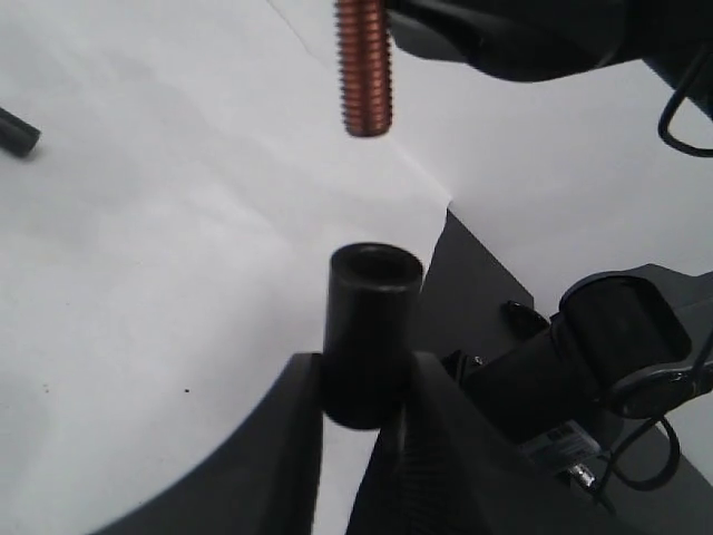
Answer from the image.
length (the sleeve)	0.04 m.
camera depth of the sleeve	0.10 m.
